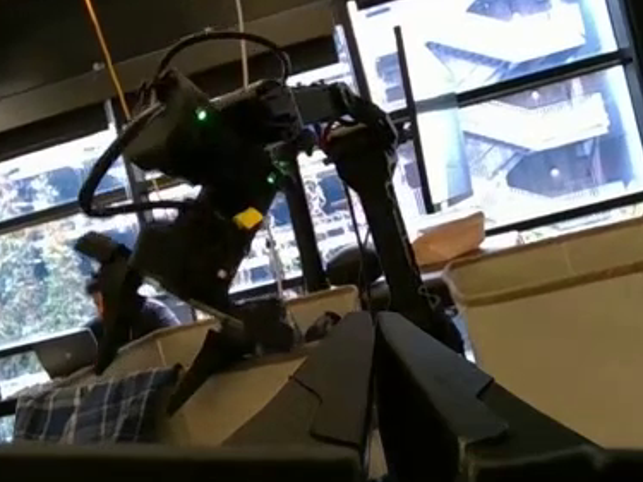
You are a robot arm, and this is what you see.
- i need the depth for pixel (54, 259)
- Approximately 137.7 in
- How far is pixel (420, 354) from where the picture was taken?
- Approximately 3.3 in
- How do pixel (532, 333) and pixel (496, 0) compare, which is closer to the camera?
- Pixel (532, 333)
